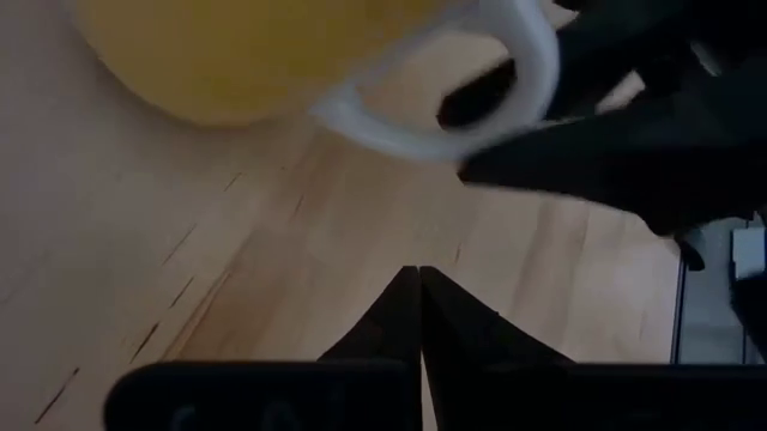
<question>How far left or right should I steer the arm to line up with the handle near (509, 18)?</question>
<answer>Roughly 1.6 cm to the right for the handle near (509, 18).</answer>
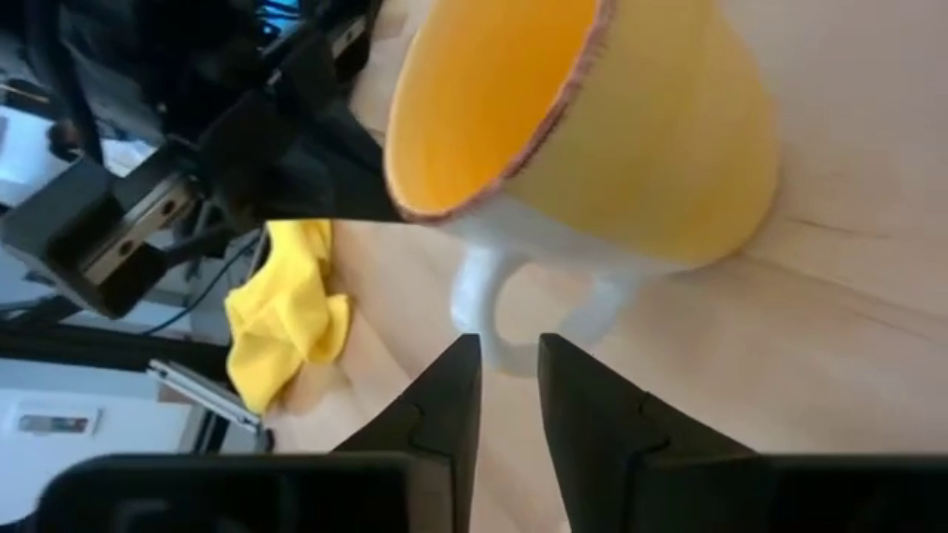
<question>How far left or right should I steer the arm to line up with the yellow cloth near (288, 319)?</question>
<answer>Roughly 16.2 cm to the left for the yellow cloth near (288, 319).</answer>
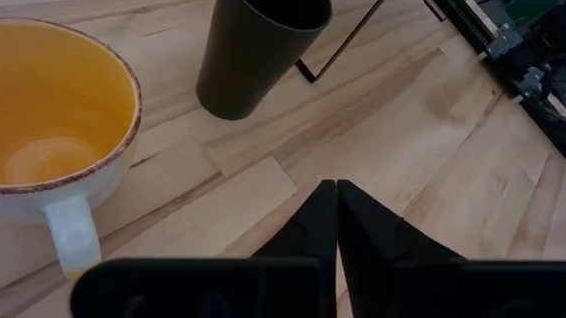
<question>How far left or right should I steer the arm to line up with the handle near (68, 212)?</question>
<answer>Roughly 11.3 cm to the left for the handle near (68, 212).</answer>
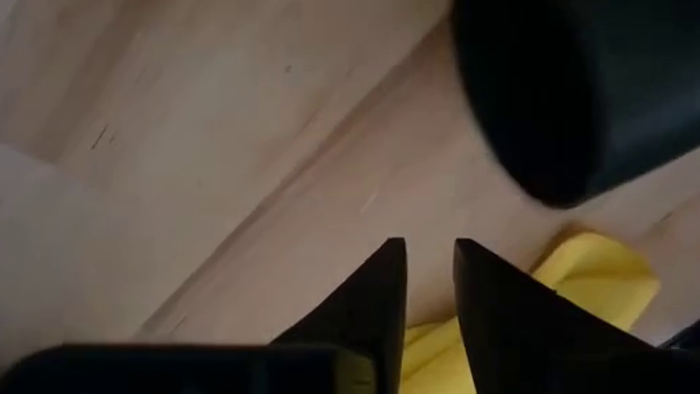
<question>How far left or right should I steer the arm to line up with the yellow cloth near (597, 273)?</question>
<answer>Roughly 10.0 cm to the right for the yellow cloth near (597, 273).</answer>
